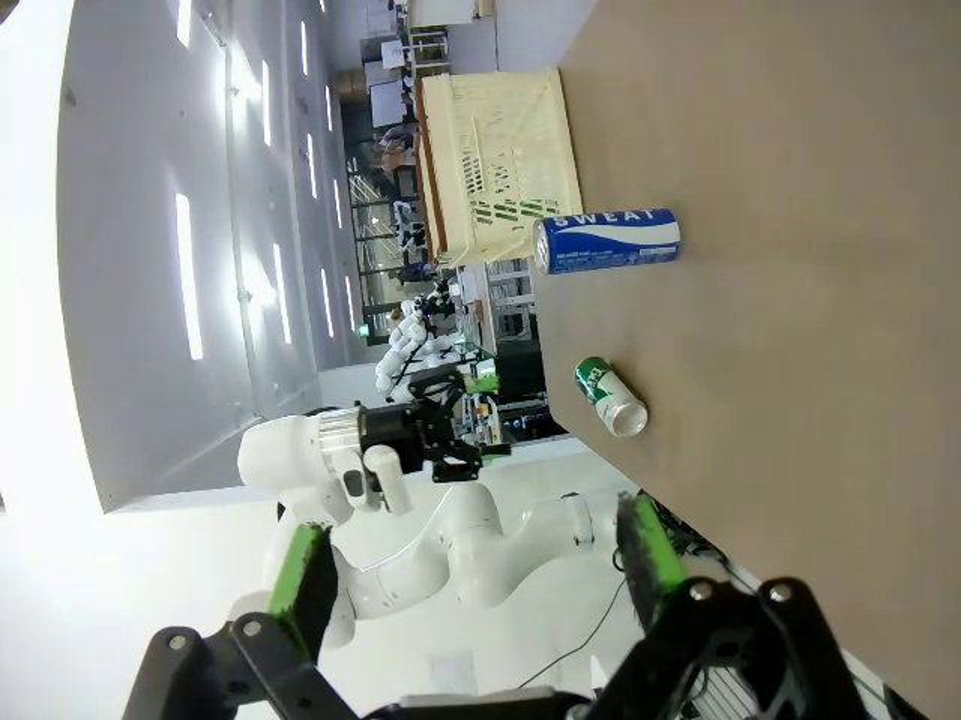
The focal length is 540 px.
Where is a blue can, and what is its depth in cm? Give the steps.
Location: (604, 240)
Endpoints: (605, 213), (610, 267)
Size in the image = √((610 - 605)² + (267 - 213)²) = 54 px
Physical size ≈ 4.9 cm
Distance = focal length · physical size / size in the image = 540 · 4.9 / 54 = 49.0 cm
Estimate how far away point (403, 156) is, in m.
5.439
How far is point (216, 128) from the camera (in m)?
3.561
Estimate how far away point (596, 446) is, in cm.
83.3
